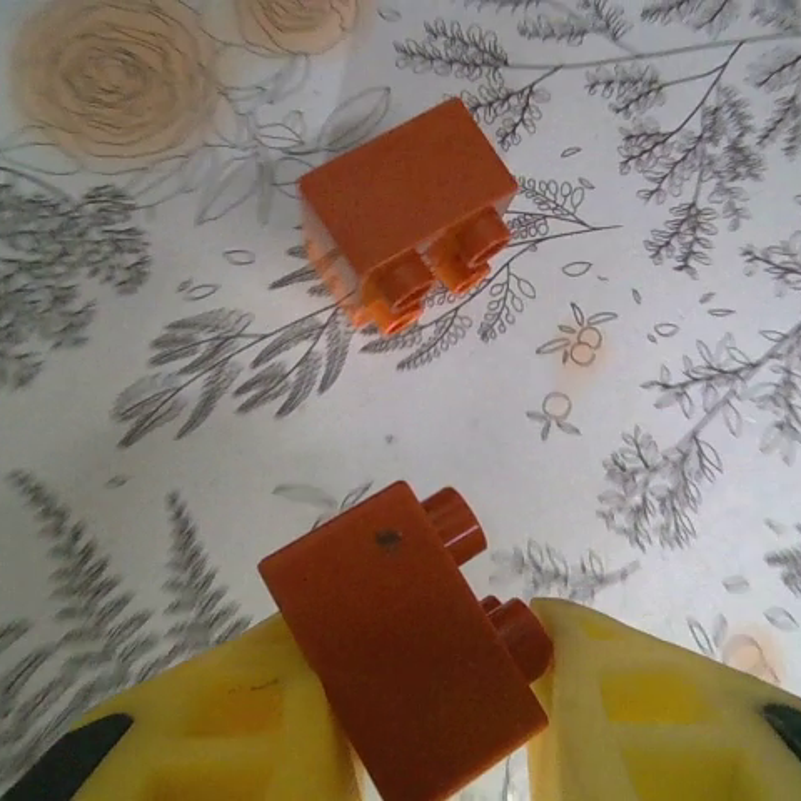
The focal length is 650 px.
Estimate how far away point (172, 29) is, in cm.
13.6
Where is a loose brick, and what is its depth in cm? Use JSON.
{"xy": [404, 226], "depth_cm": 10.3}
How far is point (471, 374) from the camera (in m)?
0.134
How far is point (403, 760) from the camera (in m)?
0.070
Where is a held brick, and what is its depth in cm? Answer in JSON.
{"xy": [396, 643], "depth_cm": 7.2}
